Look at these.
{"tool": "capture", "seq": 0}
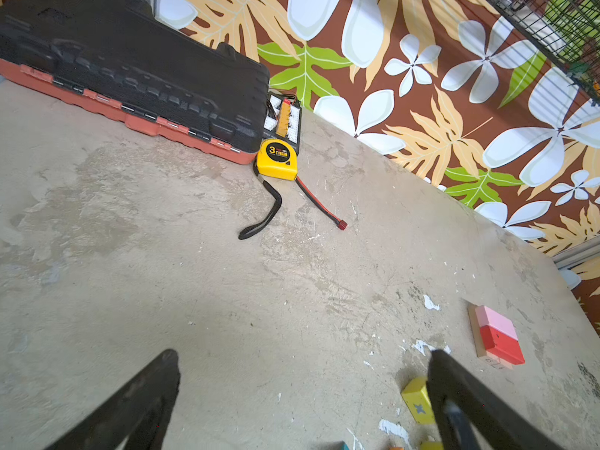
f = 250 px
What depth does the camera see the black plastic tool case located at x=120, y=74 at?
25.7 cm, roughly.

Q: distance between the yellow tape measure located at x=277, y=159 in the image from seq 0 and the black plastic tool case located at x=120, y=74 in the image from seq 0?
That's roughly 18.7 cm.

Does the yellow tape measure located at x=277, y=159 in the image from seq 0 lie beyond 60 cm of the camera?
no

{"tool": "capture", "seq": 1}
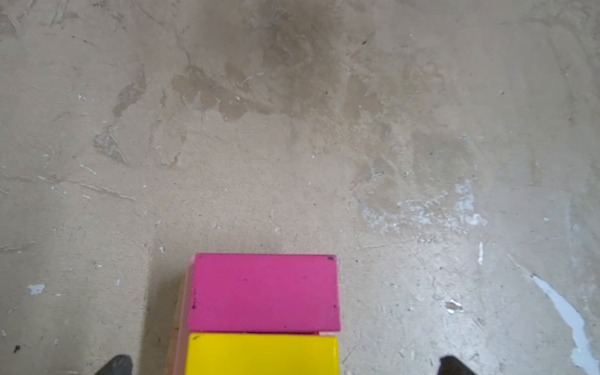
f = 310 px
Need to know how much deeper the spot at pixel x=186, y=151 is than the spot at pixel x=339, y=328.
Roughly 7.4 cm farther from the camera.

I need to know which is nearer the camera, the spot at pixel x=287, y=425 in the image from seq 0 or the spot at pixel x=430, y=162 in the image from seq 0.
The spot at pixel x=287, y=425 in the image from seq 0 sits closer.

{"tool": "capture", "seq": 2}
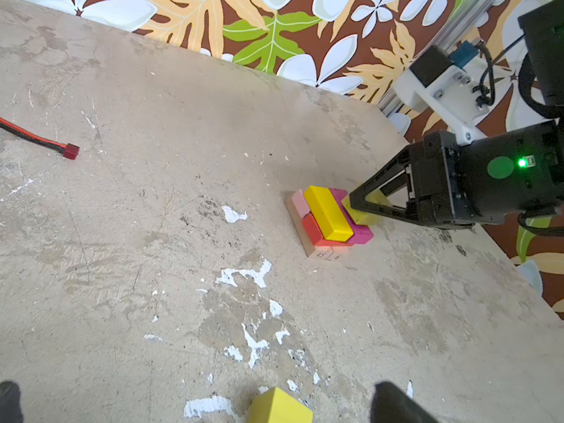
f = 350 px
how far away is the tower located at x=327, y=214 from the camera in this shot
Its depth is about 38.4 cm.

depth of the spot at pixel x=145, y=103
Estimated at 39.7 cm.

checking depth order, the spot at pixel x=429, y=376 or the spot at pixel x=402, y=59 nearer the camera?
I'd say the spot at pixel x=429, y=376.

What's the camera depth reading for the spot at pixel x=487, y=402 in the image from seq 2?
The spot at pixel x=487, y=402 in the image from seq 2 sits about 41.9 cm away.

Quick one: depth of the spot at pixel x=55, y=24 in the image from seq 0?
Its depth is about 25.2 cm.

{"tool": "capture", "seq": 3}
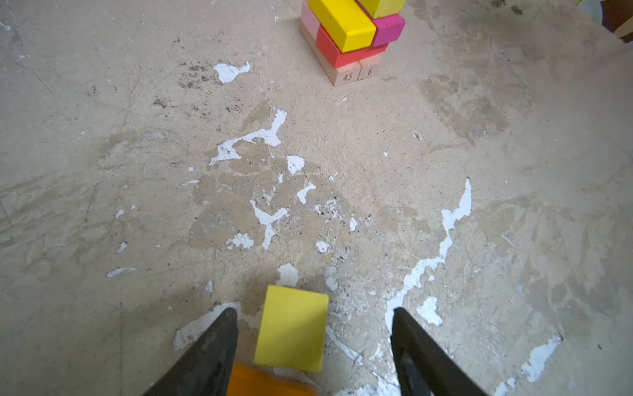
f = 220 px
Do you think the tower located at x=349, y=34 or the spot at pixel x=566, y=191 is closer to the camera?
The closer one is the tower located at x=349, y=34.

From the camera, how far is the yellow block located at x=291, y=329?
The camera is 9.9 cm from the yellow block located at x=291, y=329.

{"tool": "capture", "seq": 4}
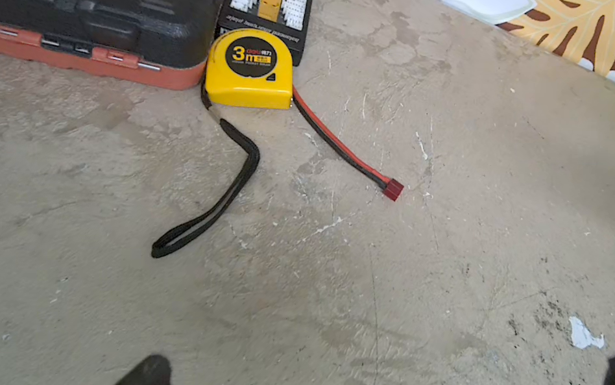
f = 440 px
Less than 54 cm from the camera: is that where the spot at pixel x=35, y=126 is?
yes

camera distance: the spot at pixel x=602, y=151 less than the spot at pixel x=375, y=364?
no

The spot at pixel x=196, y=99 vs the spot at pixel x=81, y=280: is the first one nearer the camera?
no

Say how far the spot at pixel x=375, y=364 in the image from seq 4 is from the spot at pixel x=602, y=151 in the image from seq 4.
33.2 cm or so.

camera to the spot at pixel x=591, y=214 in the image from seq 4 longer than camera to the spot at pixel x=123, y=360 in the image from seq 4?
yes

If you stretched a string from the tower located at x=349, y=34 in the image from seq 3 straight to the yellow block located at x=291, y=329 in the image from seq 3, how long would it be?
Best guess: 18.3 cm.

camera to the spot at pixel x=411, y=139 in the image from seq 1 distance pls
Maybe 21.4 cm.

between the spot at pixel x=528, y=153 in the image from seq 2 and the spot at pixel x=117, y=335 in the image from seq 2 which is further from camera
The spot at pixel x=528, y=153 in the image from seq 2 is further.

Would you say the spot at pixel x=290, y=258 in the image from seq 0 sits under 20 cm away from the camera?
no

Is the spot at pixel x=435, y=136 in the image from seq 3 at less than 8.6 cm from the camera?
no

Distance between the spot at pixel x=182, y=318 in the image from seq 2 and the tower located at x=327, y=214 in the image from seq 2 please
They're about 18.6 cm apart.

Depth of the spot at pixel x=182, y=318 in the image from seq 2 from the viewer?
26.0 cm.

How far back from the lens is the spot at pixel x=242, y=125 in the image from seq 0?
Looks like 30.4 cm.

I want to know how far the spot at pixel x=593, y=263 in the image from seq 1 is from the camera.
I'd say 19.0 cm.

